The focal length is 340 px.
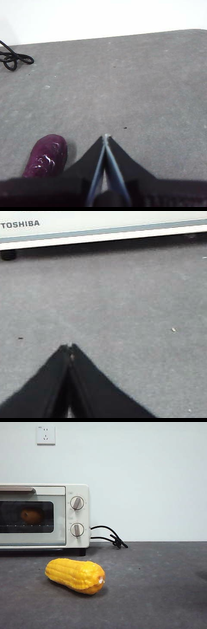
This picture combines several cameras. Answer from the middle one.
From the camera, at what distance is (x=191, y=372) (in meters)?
0.269

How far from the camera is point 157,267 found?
381mm

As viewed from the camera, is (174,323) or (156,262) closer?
(174,323)

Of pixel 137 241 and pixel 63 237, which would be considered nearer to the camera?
pixel 63 237

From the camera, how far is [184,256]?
1.308 ft

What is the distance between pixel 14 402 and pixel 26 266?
0.317m

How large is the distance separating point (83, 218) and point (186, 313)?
5.77 inches

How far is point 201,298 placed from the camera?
0.338 meters

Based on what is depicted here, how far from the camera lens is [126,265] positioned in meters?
0.387

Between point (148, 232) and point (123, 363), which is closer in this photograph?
point (123, 363)

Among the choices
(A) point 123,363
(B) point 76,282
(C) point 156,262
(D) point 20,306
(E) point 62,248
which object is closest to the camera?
(A) point 123,363

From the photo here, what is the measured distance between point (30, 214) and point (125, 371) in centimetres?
19.4

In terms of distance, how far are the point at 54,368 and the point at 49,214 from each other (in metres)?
0.279

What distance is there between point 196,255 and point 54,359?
0.321 meters

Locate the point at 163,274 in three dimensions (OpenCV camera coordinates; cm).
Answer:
(6.3, -4.2, 37.0)

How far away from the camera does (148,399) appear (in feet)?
0.823

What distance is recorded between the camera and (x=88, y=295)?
34.3 cm

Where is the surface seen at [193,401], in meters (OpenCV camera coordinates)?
(0.060, 0.059, 0.250)

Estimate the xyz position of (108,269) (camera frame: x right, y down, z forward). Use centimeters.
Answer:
(0.6, -5.0, 38.2)

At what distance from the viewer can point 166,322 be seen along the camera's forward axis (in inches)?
12.28

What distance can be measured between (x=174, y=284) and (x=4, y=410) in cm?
29.3

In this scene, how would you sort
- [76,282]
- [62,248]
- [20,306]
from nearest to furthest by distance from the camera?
[20,306], [76,282], [62,248]

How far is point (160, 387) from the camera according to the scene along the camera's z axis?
0.259m
